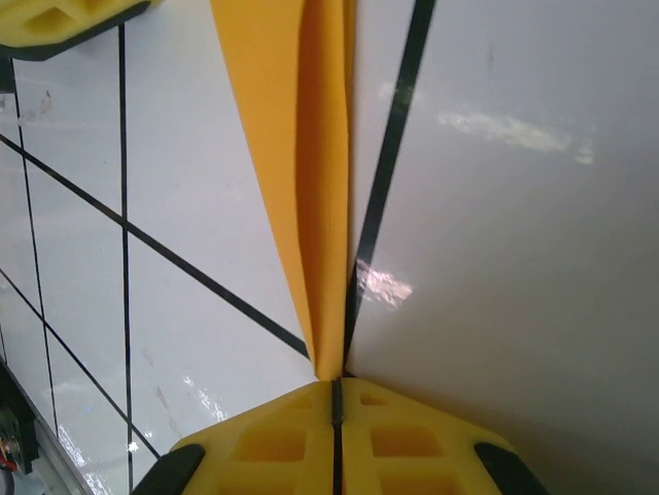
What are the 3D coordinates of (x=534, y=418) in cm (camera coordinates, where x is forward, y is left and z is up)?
(7.0, -3.6, -2.9)

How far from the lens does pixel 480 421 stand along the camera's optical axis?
7.6 cm

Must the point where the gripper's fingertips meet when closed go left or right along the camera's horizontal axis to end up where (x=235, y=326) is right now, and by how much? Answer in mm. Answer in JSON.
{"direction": "left", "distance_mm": 29}

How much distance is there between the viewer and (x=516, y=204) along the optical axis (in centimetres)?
6.4

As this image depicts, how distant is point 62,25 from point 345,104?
0.252 ft

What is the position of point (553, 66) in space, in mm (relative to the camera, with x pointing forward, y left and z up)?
(57, -32, 26)

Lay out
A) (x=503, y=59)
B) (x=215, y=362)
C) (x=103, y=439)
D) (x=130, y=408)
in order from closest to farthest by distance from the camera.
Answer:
(x=503, y=59) → (x=215, y=362) → (x=130, y=408) → (x=103, y=439)

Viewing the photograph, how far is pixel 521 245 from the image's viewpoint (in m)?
0.065

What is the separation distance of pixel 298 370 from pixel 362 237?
0.141 feet

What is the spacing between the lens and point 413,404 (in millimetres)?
76

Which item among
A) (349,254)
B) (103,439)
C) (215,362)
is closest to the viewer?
(349,254)

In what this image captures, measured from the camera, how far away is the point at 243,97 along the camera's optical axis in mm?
90

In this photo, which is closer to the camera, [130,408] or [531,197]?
[531,197]

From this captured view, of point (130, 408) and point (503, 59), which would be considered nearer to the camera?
point (503, 59)

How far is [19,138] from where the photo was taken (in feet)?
0.651

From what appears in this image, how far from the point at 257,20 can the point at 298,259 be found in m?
0.050

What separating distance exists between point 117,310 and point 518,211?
6.32 inches

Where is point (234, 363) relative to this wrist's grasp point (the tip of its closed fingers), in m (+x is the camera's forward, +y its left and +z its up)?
(0.030, 0.031, 0.001)

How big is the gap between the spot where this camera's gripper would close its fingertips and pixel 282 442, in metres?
0.024

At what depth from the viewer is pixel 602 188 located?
0.185 feet

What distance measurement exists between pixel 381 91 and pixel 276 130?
2.4 cm

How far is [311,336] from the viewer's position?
0.298 ft

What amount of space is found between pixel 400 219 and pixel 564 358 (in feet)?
0.118

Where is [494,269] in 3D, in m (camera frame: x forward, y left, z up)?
(0.068, -0.028, -0.003)

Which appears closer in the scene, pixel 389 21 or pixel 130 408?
pixel 389 21

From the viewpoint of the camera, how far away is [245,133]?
92 millimetres

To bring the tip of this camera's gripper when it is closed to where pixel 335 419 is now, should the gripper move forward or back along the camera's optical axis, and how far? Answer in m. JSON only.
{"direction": "back", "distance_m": 0.020}
